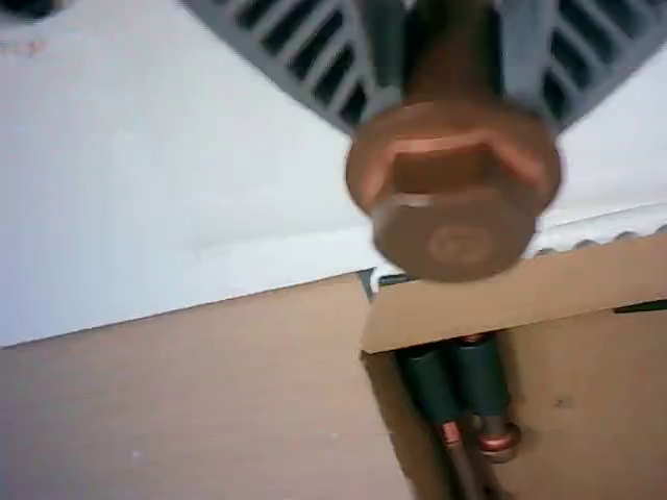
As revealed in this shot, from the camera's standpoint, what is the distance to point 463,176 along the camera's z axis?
0.065m

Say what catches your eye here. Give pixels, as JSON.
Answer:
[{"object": "box wall", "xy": [521, 297]}]

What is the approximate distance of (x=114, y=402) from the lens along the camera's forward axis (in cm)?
28.7

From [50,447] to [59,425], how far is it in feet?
0.048

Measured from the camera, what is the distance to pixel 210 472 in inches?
11.20

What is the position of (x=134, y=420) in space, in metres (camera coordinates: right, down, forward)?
(-0.120, 0.103, 0.287)

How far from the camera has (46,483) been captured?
0.283 meters

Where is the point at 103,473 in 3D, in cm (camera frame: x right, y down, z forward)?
(-13.8, 13.4, 28.4)

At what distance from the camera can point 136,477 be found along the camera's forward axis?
0.932ft

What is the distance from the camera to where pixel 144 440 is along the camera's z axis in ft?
0.938

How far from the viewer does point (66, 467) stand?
28.5 centimetres

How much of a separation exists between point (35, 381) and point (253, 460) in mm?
142

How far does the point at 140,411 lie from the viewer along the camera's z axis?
0.287 m
